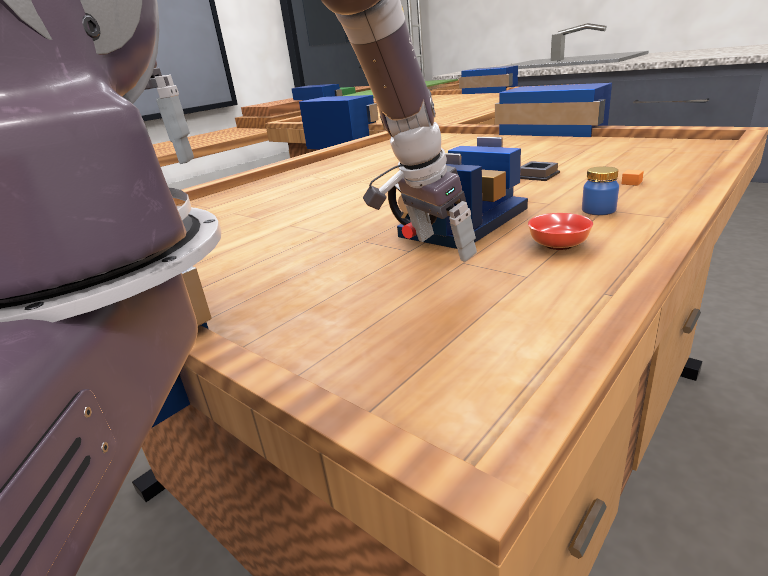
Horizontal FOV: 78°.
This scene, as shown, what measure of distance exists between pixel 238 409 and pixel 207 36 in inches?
204.95

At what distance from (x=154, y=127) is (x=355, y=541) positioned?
16.242ft

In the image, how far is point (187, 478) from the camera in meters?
1.249

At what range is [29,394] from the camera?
13.8cm

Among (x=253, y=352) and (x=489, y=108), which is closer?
(x=253, y=352)

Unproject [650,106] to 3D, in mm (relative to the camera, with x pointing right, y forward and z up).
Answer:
(2214, 3953, 1508)

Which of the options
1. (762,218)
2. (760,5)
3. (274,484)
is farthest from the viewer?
(760,5)

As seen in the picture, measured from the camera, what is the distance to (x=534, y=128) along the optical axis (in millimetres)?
1811

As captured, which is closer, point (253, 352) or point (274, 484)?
point (253, 352)

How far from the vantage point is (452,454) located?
0.454 metres

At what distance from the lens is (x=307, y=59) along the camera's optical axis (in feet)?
18.555

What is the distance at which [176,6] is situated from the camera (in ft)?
14.685

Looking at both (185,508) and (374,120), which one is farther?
(374,120)

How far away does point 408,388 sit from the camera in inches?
21.61

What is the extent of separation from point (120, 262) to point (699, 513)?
1.602m

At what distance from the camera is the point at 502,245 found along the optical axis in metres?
0.897

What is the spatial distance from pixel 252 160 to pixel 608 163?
16.077 feet

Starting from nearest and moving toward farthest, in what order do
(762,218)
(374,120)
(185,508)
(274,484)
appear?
(274,484) → (185,508) → (374,120) → (762,218)

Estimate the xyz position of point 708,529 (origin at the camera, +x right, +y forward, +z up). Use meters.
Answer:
(0.854, 1.253, -0.636)

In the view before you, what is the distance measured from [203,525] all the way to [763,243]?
3.167m

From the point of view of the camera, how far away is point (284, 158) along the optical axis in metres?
5.891

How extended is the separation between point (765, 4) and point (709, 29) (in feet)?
1.391

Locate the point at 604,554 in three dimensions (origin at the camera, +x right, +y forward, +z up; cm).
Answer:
(56.6, 122.2, -68.4)
